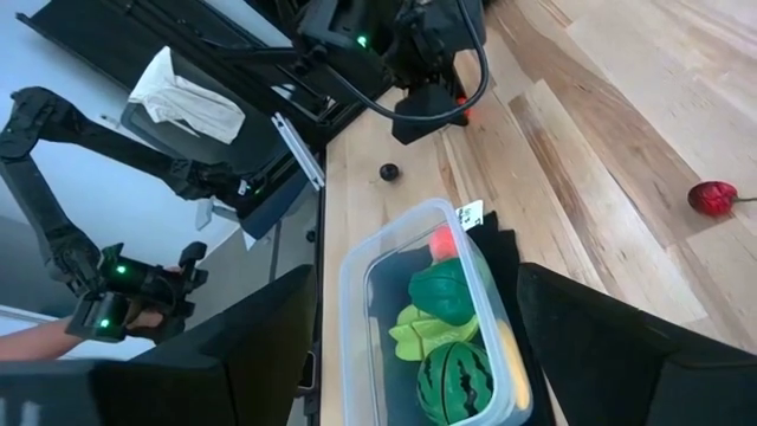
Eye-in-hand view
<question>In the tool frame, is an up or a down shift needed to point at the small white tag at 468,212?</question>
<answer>down</answer>
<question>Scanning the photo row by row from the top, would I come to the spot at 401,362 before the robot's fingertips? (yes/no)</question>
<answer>no</answer>
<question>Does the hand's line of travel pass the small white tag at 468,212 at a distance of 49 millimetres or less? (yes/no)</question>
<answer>no</answer>
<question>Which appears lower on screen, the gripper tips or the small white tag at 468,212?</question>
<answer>the gripper tips</answer>
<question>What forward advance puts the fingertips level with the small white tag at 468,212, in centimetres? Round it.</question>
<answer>27 centimetres</answer>
